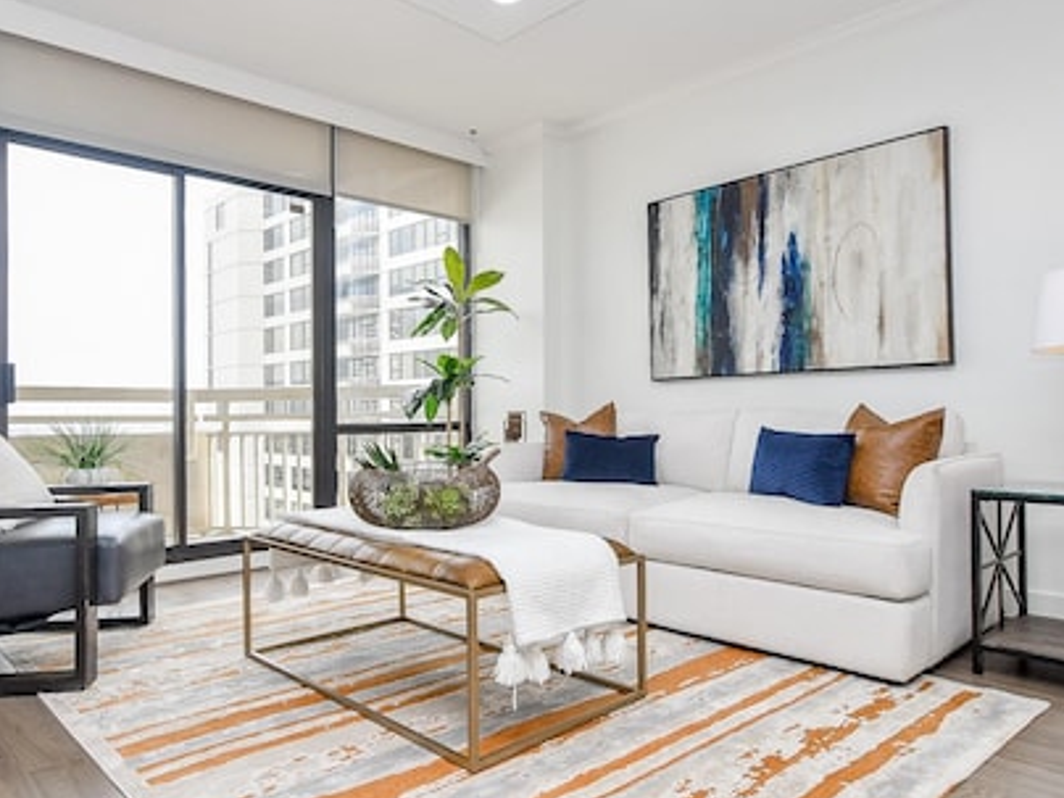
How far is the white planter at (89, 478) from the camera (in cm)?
400.8
